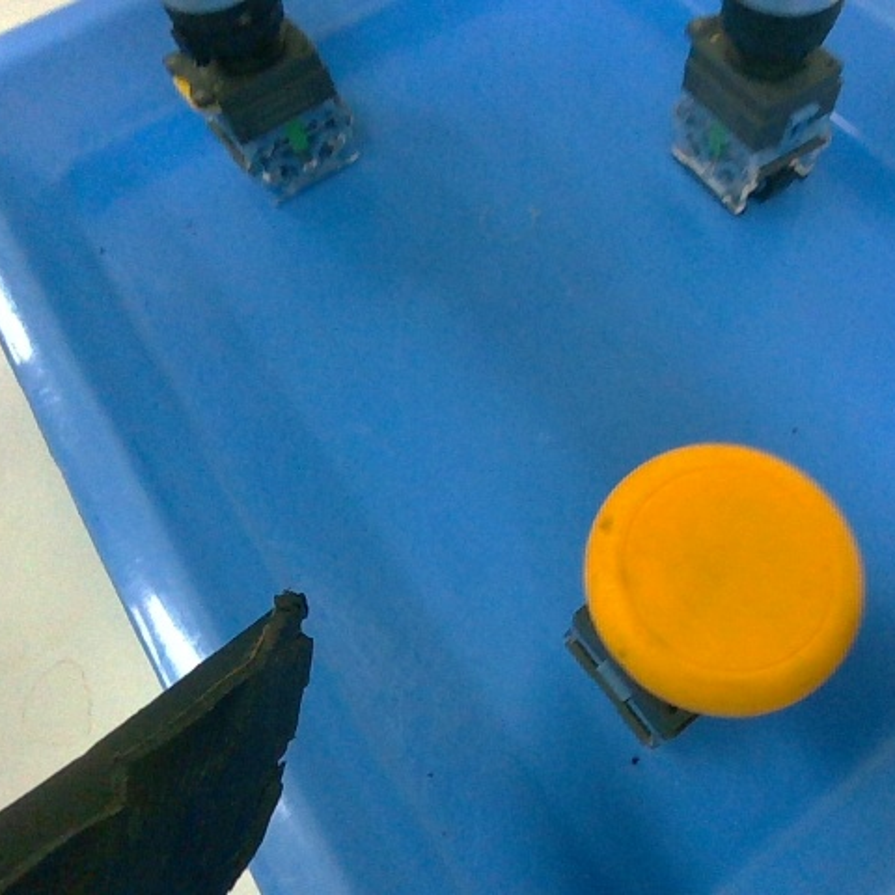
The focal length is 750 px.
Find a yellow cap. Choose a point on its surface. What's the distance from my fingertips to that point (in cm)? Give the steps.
Where the fingertips would meet: at (605, 634), depth ≈ 10.1 cm
Yellow cap: at (722, 580), depth ≈ 9.9 cm
Ahead = object depth - fingertip depth = 9.9 - 10.1 = -0.2 cm
Right of the fingertips ≈ 1.5 cm
Down from the fingertips ≈ -0.8 cm
Straight-line distance = sqrt(ahead^2 + right^2 + down^2) = sqrt((-0.2)^2 + 1.5^2 + (-0.8)^2) = 1.7 cm
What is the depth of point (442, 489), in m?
0.18
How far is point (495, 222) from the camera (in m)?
0.22
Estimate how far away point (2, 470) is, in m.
0.20
